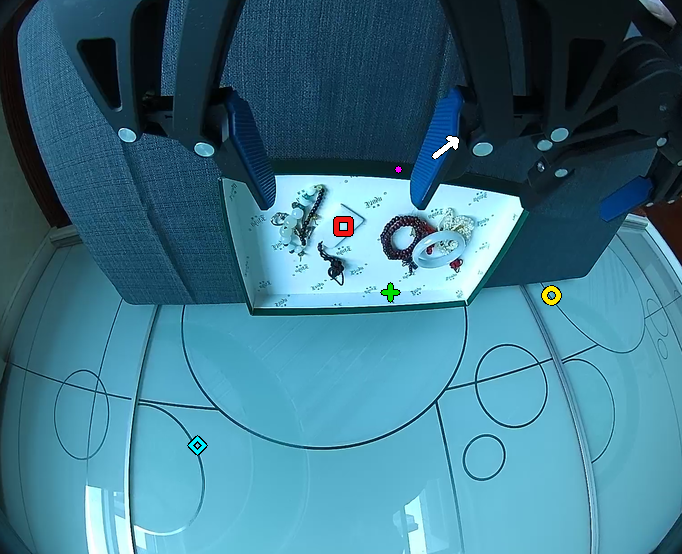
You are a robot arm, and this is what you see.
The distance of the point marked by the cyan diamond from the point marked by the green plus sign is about 14 inches.
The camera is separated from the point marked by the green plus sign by 16 inches.
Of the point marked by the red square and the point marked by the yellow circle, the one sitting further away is the point marked by the yellow circle.
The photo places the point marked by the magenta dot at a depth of 9 inches.
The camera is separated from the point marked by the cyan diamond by 12 inches.
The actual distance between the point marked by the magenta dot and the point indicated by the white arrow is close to 7 inches.
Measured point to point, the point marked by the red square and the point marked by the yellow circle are 20 inches apart.
